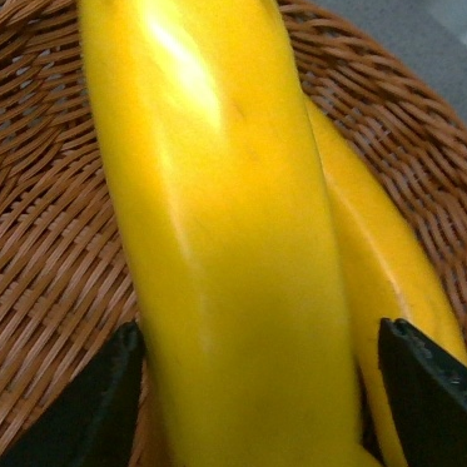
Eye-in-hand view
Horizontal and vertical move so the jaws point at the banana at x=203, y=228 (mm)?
left 8 mm, then up 27 mm
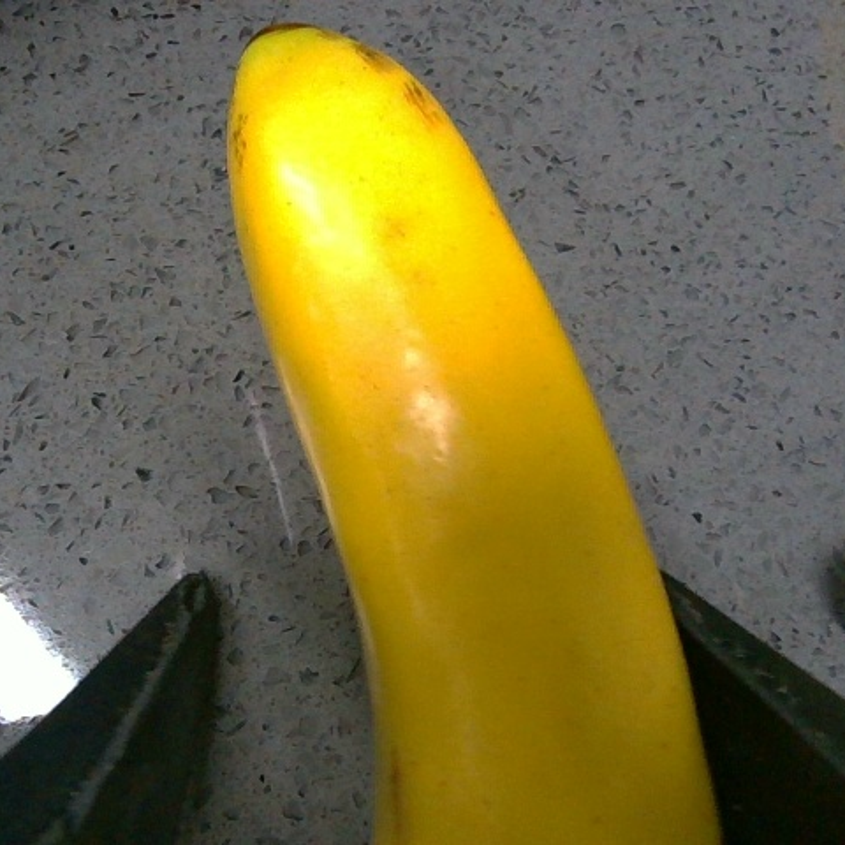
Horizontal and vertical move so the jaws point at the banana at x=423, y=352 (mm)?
right 2 mm, then up 39 mm
